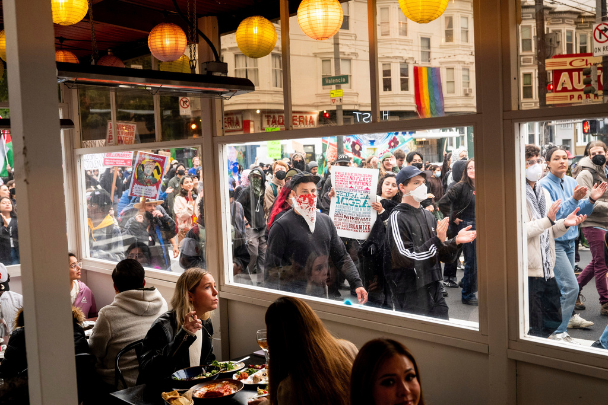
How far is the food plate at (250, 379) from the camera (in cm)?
351.5
